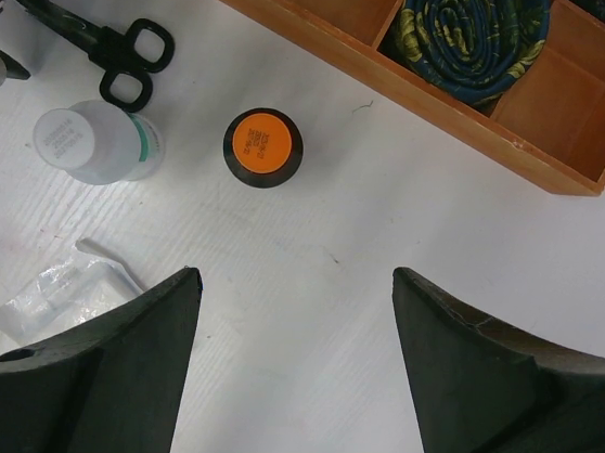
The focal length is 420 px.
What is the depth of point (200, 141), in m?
0.294
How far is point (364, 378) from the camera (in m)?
0.323
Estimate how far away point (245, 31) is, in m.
0.288
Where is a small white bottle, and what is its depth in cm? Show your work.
Position in the image: (102, 144)
Edge pixels: (98, 101), (98, 184)
Span in the image = 184 - 101 = 83 px
Physical span ≈ 4.3 cm
Depth = focal length * physical span / span in the image = 420 * 4.3 / 83 = 21.8 cm
